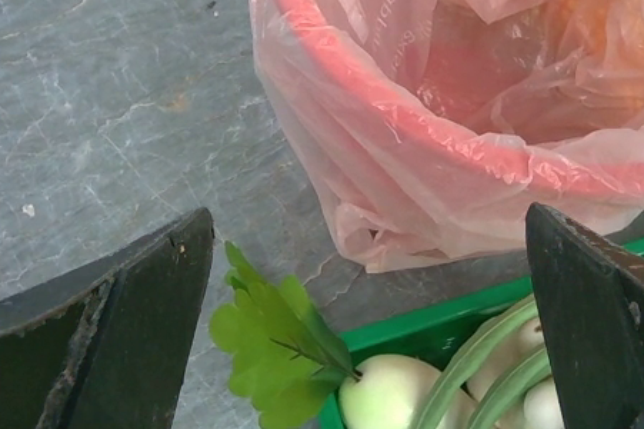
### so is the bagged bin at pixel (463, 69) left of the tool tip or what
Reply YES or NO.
NO

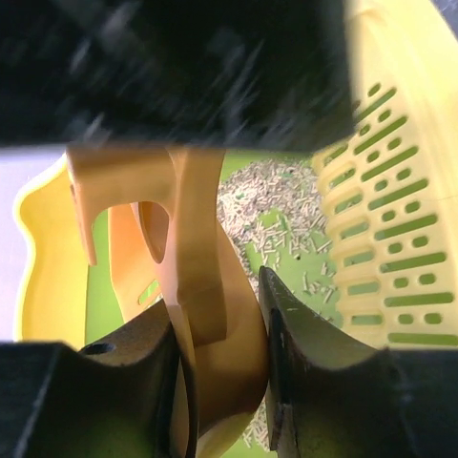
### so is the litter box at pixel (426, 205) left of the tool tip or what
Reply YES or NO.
NO

